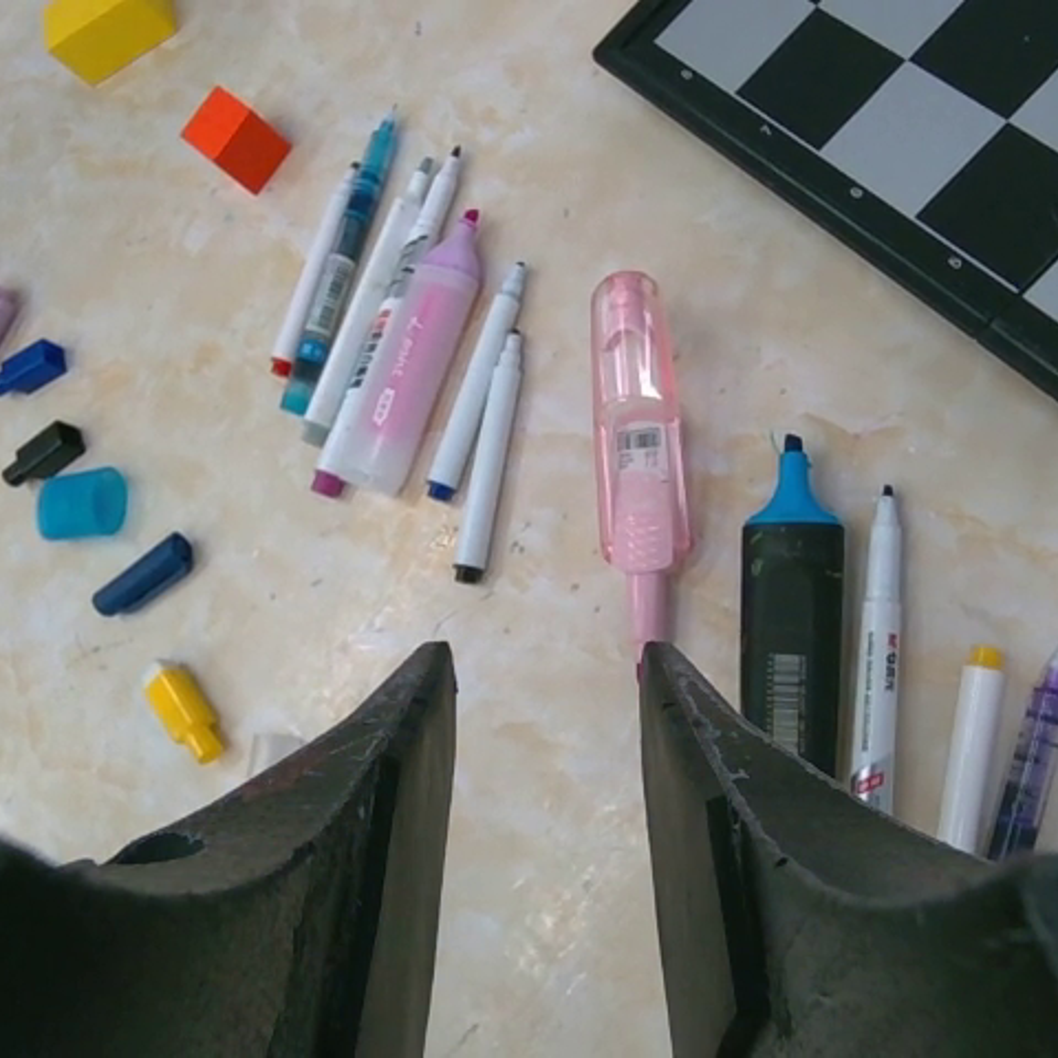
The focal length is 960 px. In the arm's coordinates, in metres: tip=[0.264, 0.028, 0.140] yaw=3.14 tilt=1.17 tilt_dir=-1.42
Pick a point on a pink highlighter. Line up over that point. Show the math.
Pink highlighter: pixel (635, 430)
Going straight down, the gripper lands at: (713, 729)
Error right in the image ≈ -0.015 m
Error up in the image ≈ 0.083 m
Image right, in the arm's axes = (cos(yaw), sin(yaw)) = (cos(3.14), sin(3.14)) = (-1.000, 0.002)
Image up, in the arm's axes = (-sin(yaw), cos(yaw)) = (-0.002, -1.000)
Move = error right × image right + error up × image up = -0.015 × (-1.000, 0.002) + 0.083 × (-0.002, -1.000) = (0.015, -0.083) m
New position = tip + move = (0.264, 0.028) + (0.015, -0.083) = (0.279, -0.055) m
Length of the move = √(0.015² + (-0.083)²) = 0.084 m
Already lined up (within 0.02 m)? 0.084 ≥ 0.02, so no
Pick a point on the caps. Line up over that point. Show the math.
Caps: pixel (80, 503)
Going straight down, the gripper lands at: (713, 729)
Error right in the image ≈ -0.234 m
Error up in the image ≈ 0.089 m
Image right, in the arm's axes = (cos(yaw), sin(yaw)) = (cos(3.14), sin(3.14)) = (-1.000, 0.002)
Image up, in the arm's axes = (-sin(yaw), cos(yaw)) = (-0.002, -1.000)
Move = error right × image right + error up × image up = -0.234 × (-1.000, 0.002) + 0.089 × (-0.002, -1.000) = (0.234, -0.089) m
New position = tip + move = (0.264, 0.028) + (0.234, -0.089) = (0.498, -0.061) m
Length of the move = √(0.234² + (-0.089)²) = 0.250 m
Already lined up (within 0.02 m)? 0.250 ≥ 0.02, so no
